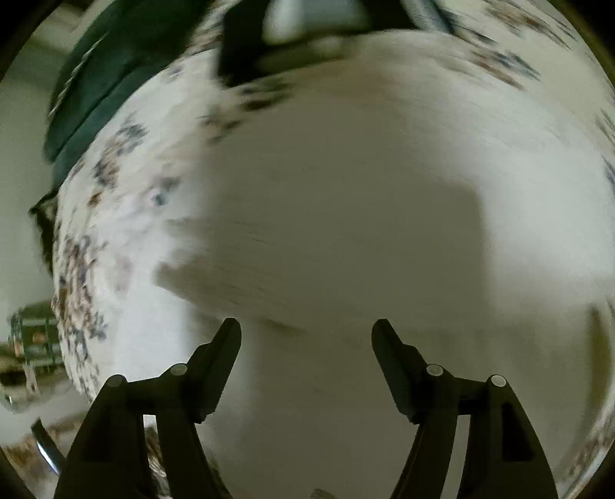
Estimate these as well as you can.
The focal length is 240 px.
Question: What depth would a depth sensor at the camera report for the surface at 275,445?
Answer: approx. 129 mm

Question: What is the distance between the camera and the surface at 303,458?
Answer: approx. 123 mm

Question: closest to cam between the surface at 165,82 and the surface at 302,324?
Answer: the surface at 302,324

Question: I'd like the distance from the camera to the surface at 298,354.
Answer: approx. 132 mm

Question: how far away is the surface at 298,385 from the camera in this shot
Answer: approx. 130 mm

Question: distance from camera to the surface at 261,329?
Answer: approx. 140 mm

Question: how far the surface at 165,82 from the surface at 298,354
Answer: approx. 371 mm

